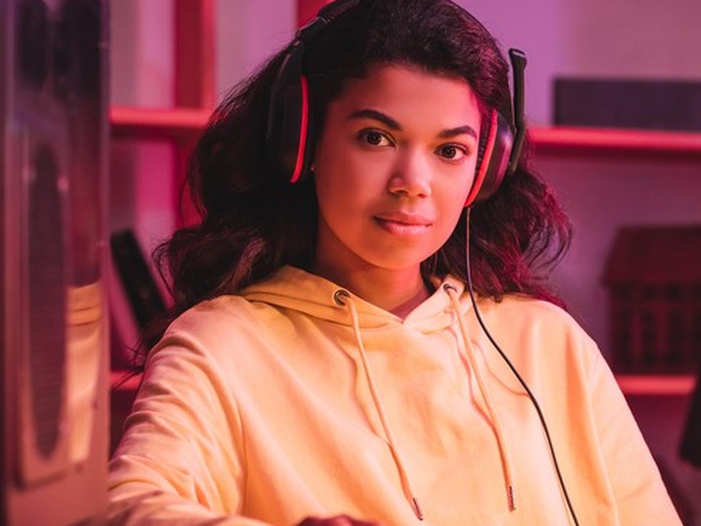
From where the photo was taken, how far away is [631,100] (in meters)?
2.55

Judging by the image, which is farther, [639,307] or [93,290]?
[639,307]

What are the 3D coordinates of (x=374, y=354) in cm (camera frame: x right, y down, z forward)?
(3, 11, 154)

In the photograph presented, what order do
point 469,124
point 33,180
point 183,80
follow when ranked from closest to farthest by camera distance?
1. point 33,180
2. point 469,124
3. point 183,80

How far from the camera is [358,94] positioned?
58.2 inches

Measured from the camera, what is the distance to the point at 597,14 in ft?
9.54

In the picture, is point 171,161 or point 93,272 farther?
point 171,161

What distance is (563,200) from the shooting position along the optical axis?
2.88 meters

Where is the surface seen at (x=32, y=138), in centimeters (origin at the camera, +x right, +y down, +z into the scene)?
(-19, -7, 78)

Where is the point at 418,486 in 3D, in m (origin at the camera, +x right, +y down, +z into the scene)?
(0.08, 0.25, 1.47)

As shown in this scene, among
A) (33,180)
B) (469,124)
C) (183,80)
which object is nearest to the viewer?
(33,180)

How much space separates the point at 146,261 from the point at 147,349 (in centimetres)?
69

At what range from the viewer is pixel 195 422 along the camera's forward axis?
1375mm

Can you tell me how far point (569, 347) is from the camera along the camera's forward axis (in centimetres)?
162

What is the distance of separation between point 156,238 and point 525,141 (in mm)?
985

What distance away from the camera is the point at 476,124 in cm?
151

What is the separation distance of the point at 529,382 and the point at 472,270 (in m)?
0.18

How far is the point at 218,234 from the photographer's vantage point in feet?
5.31

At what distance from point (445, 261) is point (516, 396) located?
208 millimetres

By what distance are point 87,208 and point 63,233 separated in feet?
0.20

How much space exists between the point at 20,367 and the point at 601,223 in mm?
2273

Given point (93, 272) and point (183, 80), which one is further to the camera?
point (183, 80)

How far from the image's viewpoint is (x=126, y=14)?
8.76 feet
